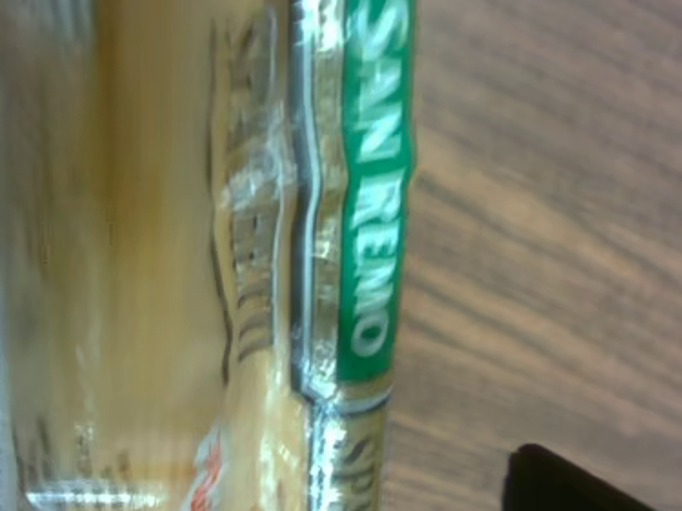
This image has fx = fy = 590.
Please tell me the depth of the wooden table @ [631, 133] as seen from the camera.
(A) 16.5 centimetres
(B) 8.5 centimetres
(A) 16.5 centimetres
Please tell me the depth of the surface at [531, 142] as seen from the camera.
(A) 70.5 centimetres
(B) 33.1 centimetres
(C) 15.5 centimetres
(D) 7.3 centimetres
(C) 15.5 centimetres
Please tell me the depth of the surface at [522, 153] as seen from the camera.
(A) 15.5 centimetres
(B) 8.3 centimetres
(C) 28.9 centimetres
(A) 15.5 centimetres
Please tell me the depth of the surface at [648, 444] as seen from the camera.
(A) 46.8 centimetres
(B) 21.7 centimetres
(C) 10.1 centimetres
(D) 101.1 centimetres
(B) 21.7 centimetres
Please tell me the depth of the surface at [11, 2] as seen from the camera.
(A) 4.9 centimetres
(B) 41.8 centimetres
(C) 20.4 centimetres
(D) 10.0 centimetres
(D) 10.0 centimetres
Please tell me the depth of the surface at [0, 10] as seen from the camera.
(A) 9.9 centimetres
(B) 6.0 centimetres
(A) 9.9 centimetres
